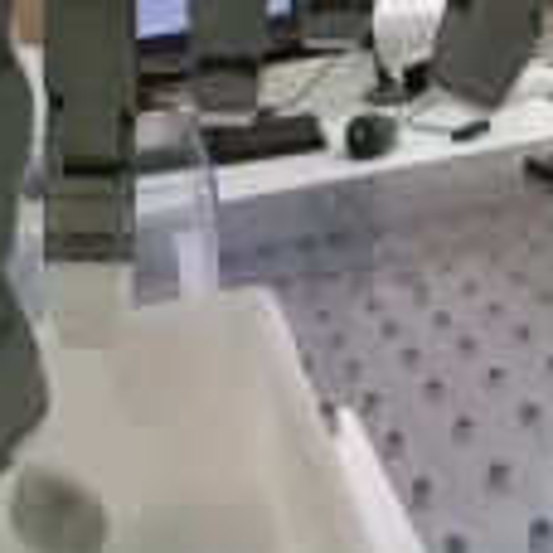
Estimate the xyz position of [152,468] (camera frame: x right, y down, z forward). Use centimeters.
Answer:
(-3.8, 4.4, 20.2)

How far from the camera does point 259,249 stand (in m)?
0.43

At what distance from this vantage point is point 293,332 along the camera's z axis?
1.057 ft

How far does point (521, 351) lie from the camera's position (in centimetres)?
28.5

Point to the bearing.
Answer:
(60, 516)

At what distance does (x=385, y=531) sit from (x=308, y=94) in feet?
3.69

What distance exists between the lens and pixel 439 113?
106.3 cm

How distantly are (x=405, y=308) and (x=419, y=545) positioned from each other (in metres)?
0.15

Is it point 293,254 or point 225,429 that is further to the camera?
point 293,254

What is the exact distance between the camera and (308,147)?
96.3 cm

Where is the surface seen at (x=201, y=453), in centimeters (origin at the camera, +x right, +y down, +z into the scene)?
(-2.3, 4.1, 20.2)

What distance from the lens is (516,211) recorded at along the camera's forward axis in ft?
1.43

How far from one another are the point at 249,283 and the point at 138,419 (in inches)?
7.37

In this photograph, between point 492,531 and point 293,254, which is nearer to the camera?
point 492,531

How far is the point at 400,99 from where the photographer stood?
1210 millimetres

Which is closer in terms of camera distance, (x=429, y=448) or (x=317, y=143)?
(x=429, y=448)

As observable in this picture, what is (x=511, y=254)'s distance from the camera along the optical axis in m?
0.37

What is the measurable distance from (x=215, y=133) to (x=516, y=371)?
82.7 cm
